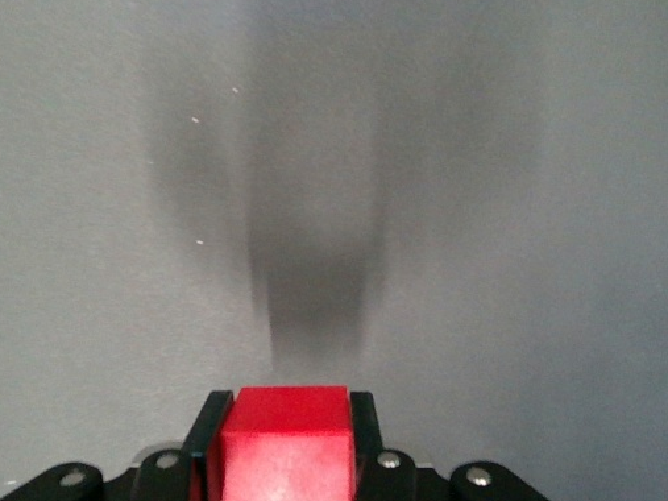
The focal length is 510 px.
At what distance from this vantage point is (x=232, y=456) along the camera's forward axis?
13.0cm

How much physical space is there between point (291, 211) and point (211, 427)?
0.09 metres

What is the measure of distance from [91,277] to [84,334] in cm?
2.4

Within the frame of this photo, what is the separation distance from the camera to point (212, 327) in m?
0.20

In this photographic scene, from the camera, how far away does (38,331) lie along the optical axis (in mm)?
195

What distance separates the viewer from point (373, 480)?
109 mm

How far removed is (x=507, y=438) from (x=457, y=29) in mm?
173

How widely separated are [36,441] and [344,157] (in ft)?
0.56

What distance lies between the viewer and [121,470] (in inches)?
8.30

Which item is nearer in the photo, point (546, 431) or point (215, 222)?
point (215, 222)

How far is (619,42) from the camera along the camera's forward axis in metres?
0.20

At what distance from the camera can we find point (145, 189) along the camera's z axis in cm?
18.8

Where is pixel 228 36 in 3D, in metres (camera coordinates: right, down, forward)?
(-0.038, -0.077, 0.180)

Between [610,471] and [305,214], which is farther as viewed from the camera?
[610,471]

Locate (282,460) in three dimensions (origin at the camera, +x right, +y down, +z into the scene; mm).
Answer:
(-13, 54, 131)

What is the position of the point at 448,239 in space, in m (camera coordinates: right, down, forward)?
(0.046, -0.004, 0.206)

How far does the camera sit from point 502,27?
19.1 centimetres

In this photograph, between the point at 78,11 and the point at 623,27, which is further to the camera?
the point at 623,27

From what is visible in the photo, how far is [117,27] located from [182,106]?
3.4 centimetres

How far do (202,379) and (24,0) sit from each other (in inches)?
6.03

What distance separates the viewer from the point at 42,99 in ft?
0.58

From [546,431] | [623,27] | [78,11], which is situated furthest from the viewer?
[546,431]

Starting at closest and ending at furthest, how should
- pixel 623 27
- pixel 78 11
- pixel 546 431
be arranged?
pixel 78 11 → pixel 623 27 → pixel 546 431
